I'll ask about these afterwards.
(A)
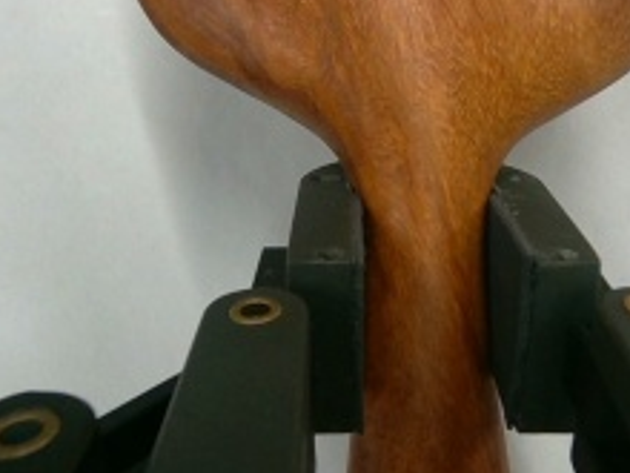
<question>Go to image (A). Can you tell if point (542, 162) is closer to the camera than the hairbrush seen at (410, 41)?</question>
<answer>No</answer>
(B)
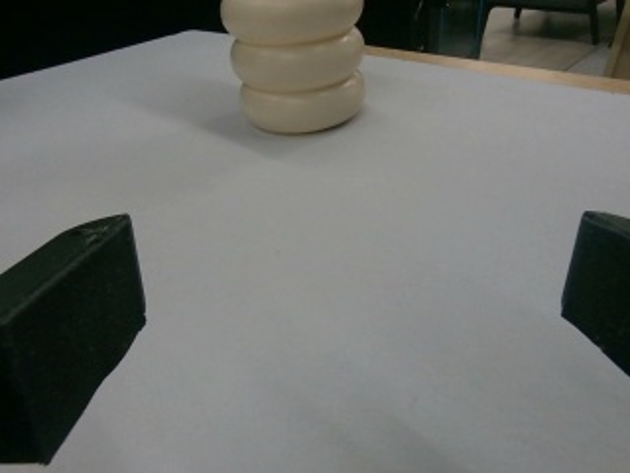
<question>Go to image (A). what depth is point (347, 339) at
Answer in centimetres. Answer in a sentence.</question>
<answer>The depth of point (347, 339) is 8.0 centimetres.</answer>
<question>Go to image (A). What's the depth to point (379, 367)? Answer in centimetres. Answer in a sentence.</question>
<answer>The camera sees point (379, 367) at a depth of 9.1 centimetres.</answer>
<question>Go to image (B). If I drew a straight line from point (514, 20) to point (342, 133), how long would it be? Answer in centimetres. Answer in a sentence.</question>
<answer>The real-world distance between point (514, 20) and point (342, 133) is approximately 391.3 centimetres.</answer>
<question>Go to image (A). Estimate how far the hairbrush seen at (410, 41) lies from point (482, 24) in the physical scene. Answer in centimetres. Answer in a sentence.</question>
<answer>Point (482, 24) and the hairbrush seen at (410, 41) sit about 1.1 centimetres from each other.</answer>
